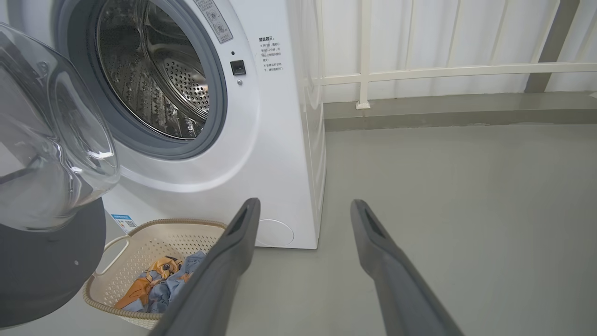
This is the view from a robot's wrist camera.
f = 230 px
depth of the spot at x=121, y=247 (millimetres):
531
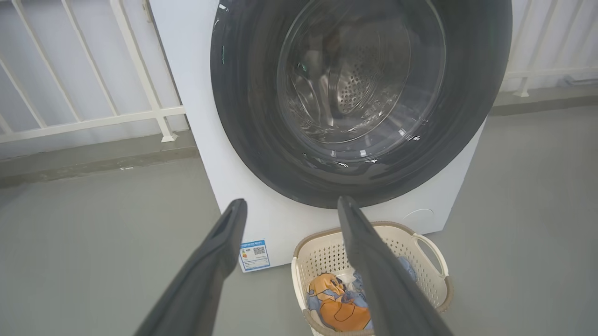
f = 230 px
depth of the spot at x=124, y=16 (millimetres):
797
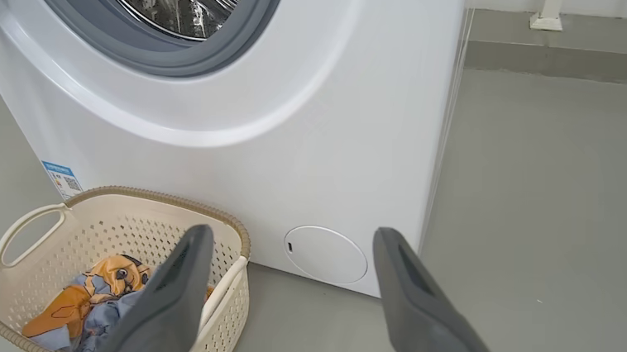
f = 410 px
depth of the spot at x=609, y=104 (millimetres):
878
